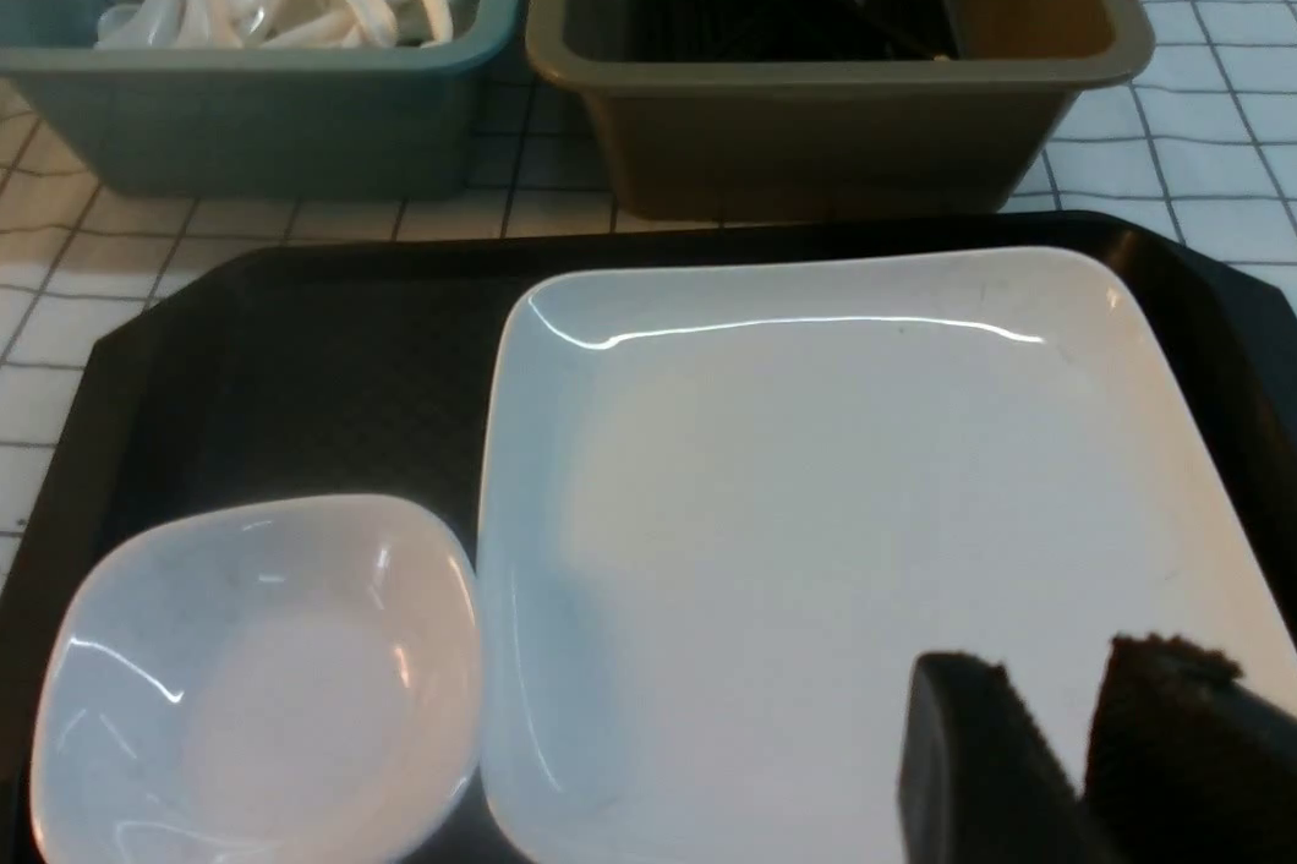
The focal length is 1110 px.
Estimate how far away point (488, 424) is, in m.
0.427
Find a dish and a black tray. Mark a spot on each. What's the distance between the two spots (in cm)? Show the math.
Dish: pixel (255, 727), depth ≈ 34.5 cm
Black tray: pixel (293, 384), depth ≈ 44.1 cm
Gap across the image ≈ 11.3 cm
Depth gap = 44.1 − 34.5 = 9.6 cm
Straight-line distance = √(gap across the image² + depth gap²) = √(11.3² + 9.6²) = 14.8 cm
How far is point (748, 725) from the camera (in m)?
0.345
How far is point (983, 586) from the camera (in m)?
0.373
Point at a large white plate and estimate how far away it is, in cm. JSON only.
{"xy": [847, 464], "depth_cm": 40.8}
